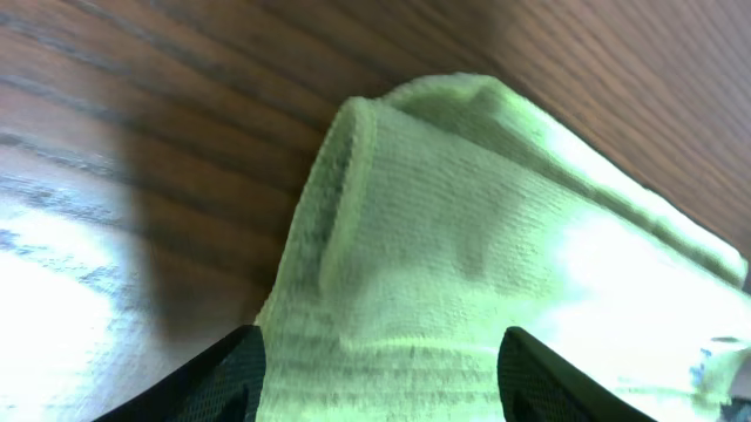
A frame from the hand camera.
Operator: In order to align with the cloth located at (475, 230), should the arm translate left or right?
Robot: right
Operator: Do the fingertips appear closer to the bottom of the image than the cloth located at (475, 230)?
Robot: yes
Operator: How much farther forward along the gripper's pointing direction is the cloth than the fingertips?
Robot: about 3.9cm
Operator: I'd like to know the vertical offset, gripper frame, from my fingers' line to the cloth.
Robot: up: 1.2cm
